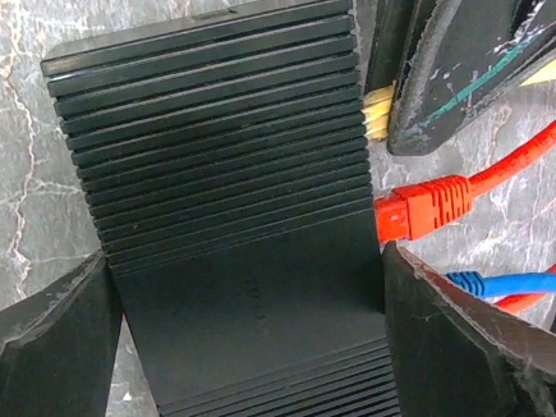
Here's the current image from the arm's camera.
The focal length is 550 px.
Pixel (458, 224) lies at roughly 21.0 cm from the camera.
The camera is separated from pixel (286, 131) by 12.3 cm.
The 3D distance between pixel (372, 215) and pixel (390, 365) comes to 4.6 cm.
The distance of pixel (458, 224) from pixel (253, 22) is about 12.9 cm.
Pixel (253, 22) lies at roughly 11.3 cm from the camera.
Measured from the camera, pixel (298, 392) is 15.1 cm away.
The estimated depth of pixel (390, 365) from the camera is 15.5 cm.
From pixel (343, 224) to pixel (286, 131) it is 2.8 cm.
